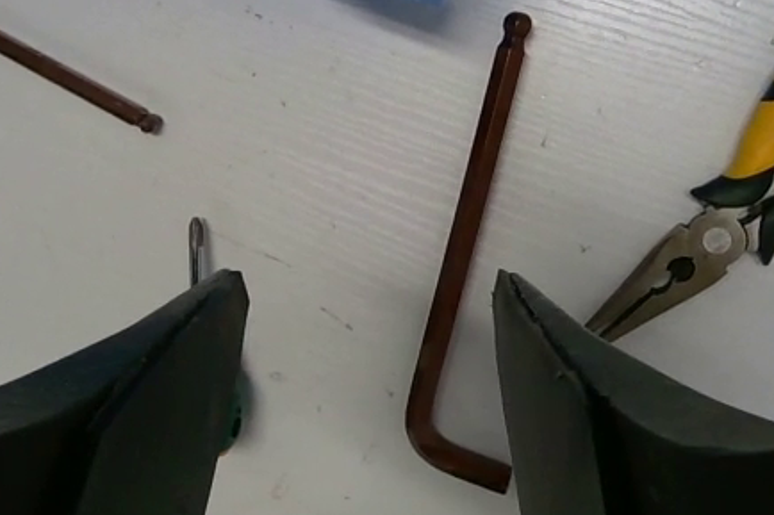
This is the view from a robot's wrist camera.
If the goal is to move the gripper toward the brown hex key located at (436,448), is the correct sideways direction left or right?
right
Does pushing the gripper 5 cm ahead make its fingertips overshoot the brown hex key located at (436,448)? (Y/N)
Y
